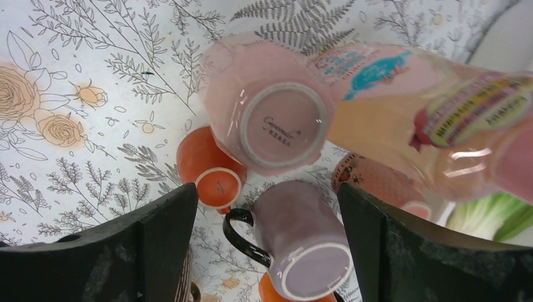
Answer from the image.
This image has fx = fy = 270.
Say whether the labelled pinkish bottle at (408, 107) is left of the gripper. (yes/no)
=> no
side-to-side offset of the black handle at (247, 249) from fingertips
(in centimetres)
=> About 1.8 cm to the left.
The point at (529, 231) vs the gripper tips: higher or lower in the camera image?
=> The point at (529, 231) is lower in the camera image.
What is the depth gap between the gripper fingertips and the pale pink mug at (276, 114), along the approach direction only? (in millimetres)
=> 20 mm along the approach axis.
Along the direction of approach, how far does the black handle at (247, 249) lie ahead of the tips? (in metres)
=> Still 0.008 m.
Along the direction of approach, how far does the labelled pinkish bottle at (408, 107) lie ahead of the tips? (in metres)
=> Around 0.019 m to go.
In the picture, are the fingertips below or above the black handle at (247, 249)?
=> The fingertips appear above the black handle at (247, 249) in the picture.
